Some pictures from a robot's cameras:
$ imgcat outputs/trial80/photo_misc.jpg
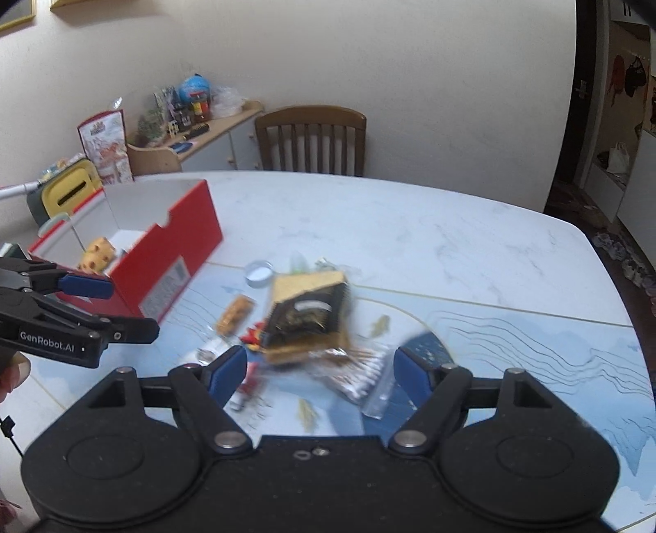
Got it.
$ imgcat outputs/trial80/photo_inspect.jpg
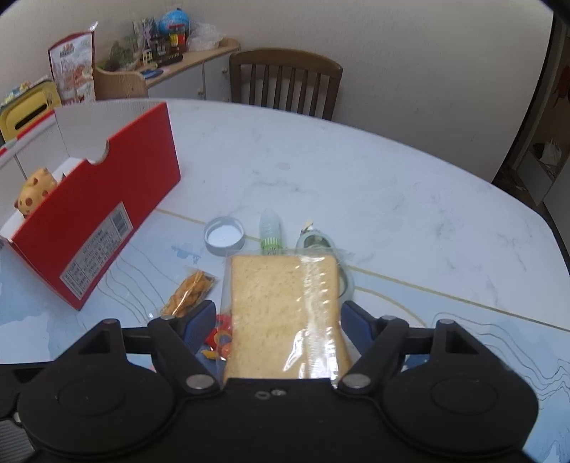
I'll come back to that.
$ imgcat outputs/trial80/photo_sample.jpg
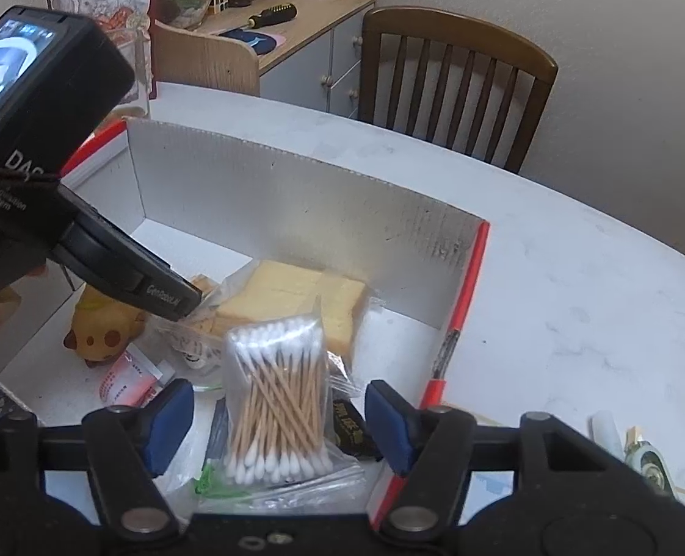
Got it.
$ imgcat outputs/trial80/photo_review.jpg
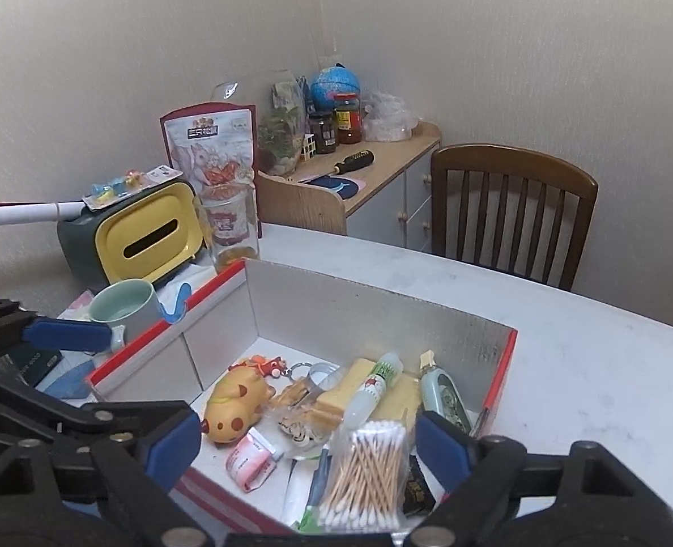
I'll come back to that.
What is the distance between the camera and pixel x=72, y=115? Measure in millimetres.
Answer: approx. 567 millimetres
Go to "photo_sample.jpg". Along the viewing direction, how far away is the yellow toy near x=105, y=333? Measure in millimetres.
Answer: approx. 260 millimetres
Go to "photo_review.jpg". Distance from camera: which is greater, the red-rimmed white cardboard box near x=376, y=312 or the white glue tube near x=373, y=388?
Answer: the red-rimmed white cardboard box
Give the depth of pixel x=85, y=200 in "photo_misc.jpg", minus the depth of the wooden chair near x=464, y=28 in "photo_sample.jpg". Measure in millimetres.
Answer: -448 millimetres
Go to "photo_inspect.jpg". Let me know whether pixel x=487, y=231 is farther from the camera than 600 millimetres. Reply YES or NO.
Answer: NO
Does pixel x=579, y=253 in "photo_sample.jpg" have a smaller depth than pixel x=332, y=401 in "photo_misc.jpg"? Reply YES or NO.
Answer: NO
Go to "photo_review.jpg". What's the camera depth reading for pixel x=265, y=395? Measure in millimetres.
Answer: approx. 370 millimetres
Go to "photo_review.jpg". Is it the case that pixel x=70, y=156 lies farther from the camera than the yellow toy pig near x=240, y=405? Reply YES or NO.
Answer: YES
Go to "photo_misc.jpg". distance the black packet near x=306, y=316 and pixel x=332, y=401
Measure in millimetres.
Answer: approx. 89 millimetres
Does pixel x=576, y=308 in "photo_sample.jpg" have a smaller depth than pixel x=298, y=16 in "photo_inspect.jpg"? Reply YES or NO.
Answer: YES
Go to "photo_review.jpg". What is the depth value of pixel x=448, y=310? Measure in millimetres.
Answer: approx. 334 millimetres
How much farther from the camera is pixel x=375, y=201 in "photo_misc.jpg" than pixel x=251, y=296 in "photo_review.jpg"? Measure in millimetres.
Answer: 71 millimetres
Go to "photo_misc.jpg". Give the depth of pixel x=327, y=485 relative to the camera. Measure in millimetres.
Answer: approx. 45 millimetres
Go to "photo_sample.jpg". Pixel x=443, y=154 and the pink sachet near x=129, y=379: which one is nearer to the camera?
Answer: the pink sachet near x=129, y=379
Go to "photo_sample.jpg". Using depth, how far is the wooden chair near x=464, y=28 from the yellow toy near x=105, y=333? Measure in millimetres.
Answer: approx. 961 millimetres
